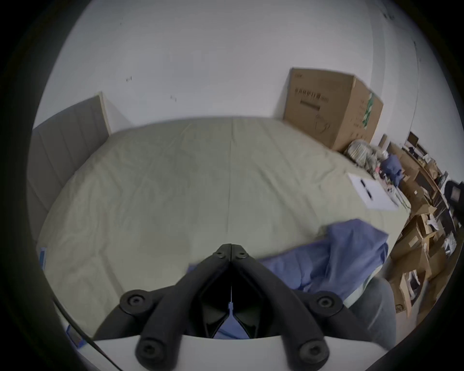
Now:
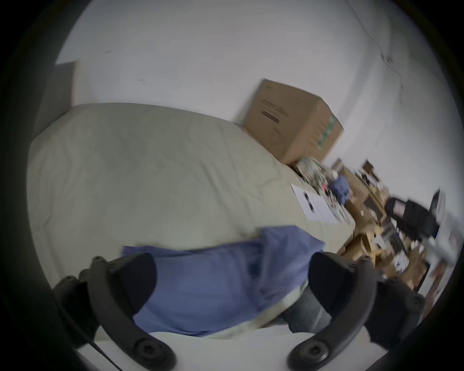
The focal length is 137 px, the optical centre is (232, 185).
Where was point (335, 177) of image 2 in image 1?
[386, 157]
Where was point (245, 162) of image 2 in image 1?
[298, 157]
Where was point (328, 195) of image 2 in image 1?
[383, 178]
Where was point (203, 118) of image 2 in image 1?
[244, 120]
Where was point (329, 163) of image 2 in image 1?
[376, 142]
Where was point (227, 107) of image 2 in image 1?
[264, 105]
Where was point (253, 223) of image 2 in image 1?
[318, 222]
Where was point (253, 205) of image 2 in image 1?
[315, 203]
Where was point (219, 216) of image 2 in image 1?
[284, 219]
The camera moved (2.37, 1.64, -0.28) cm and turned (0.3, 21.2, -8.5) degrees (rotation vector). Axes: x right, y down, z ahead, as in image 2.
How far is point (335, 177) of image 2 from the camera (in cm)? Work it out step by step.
In image 1: (386, 157)
Lens distortion: too large to triangulate
Depth: about 95.9 cm
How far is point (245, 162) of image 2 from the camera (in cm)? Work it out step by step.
In image 1: (298, 157)
Lens distortion: too large to triangulate
Depth: about 61.0 cm
